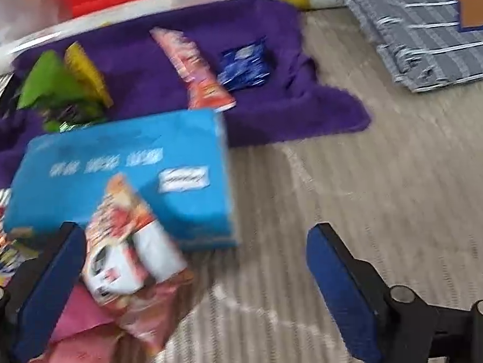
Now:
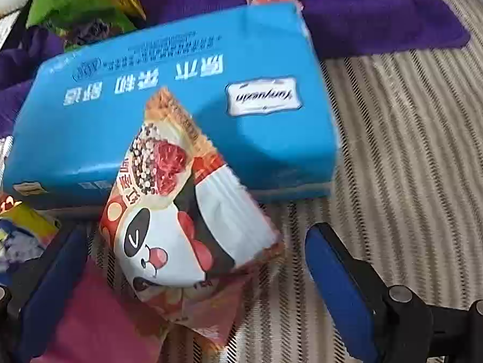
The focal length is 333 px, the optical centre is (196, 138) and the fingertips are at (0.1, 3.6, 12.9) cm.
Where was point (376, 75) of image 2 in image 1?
[284, 158]
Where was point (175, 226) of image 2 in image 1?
[124, 256]
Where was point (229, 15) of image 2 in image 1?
[168, 118]
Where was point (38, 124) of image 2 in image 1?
[30, 188]
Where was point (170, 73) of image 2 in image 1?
[124, 160]
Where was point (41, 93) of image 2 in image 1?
[31, 164]
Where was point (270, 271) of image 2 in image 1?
[192, 296]
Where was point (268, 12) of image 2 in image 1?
[195, 117]
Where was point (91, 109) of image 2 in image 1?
[69, 181]
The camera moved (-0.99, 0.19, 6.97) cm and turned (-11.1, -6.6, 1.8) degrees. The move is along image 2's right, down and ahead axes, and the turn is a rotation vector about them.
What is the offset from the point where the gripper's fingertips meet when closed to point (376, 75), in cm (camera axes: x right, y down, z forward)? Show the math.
Same point in image 1: (284, 158)
Lens distortion: too large to triangulate
Depth by eye ≈ 17.7 cm
Right of the camera ≈ 10.9 cm
Down from the camera ≈ -3.8 cm
From the fingertips = (right, down, depth) − fingertips = (10.9, -3.8, 17.7) − (0.1, 3.6, 12.9) = (10.8, -7.4, 4.8) cm
Is that point where the fingertips would close? no
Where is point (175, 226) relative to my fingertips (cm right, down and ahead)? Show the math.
Same point in image 1: (124, 256)
Lens distortion: too large to triangulate
Depth by eye ≈ 9.6 cm
Right of the camera = (x − centre x) × depth / focal length = (175 − 196) × 9.6 / 333 = -0.6 cm
Down from the camera = (y − centre y) × depth / focal length = (226 − 138) × 9.6 / 333 = 2.5 cm
From the fingertips = (right, down, depth) − fingertips = (-0.6, 2.5, 9.6) − (0.1, 3.6, 12.9) = (-0.7, -1.1, -3.3) cm
Is that point where the fingertips would close? no
